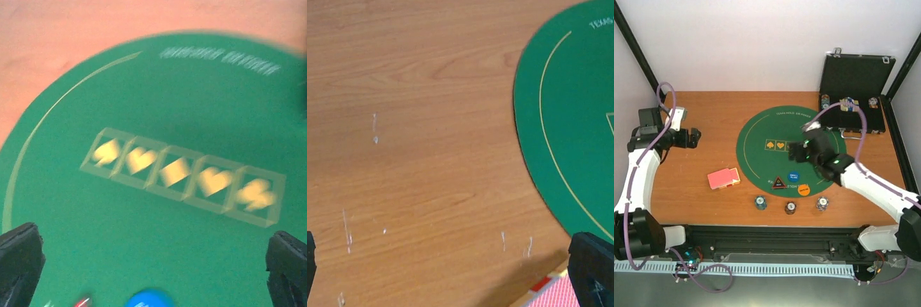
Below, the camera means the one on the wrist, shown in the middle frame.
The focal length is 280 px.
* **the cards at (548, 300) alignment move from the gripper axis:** right 99 mm / down 160 mm
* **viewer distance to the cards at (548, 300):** 252 mm
